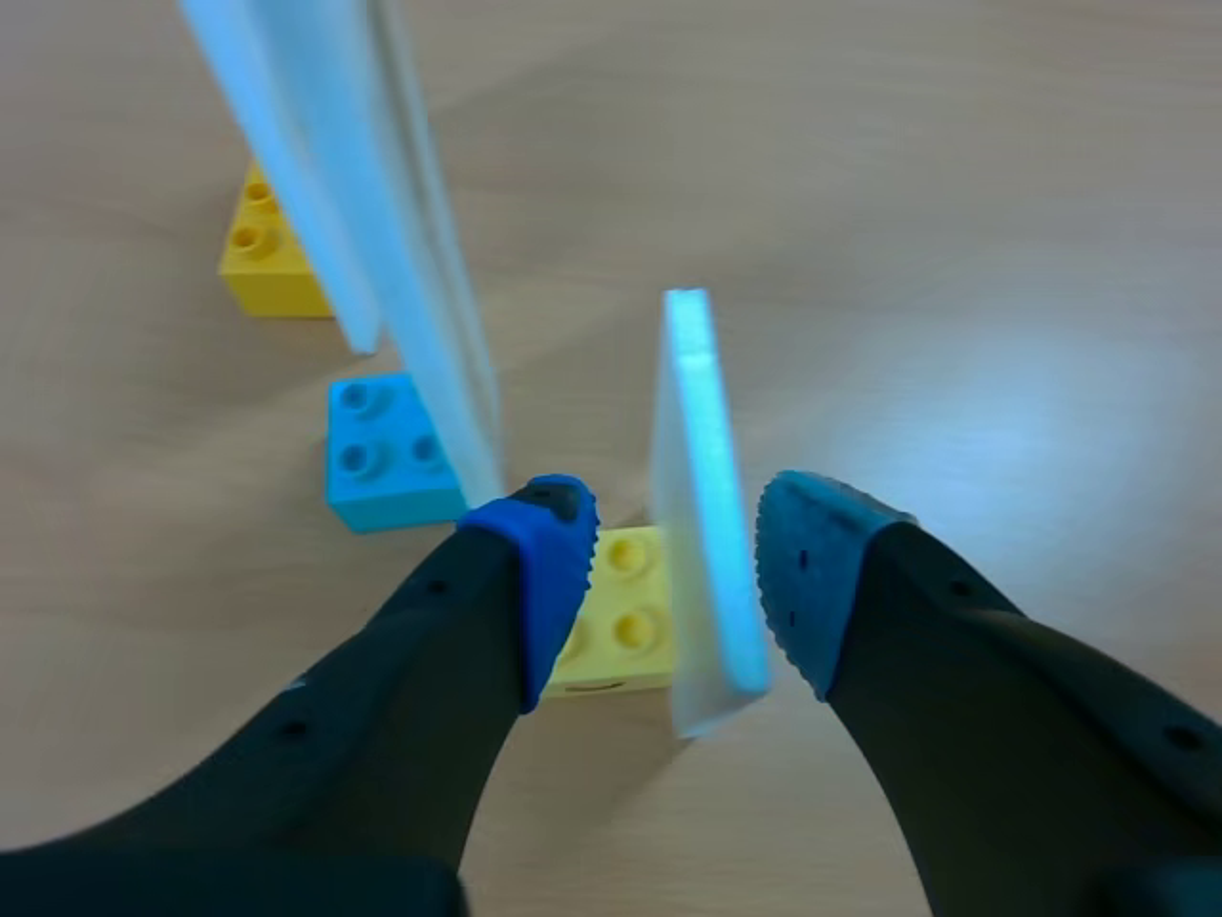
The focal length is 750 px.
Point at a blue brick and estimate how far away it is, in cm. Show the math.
Pixel: (380, 449)
Edges: (382, 375), (400, 528)
Size in the image = √((400 − 382)² + (528 − 375)²) = 154 px
Physical size ≈ 3.6 cm
Depth = focal length × physical size ÷ size in the image = 750 × 3.6 ÷ 154 = 17.5 cm
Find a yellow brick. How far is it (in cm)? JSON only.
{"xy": [621, 614], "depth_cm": 15.3}
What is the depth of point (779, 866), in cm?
15.2
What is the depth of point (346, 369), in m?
0.198
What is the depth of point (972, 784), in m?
0.086
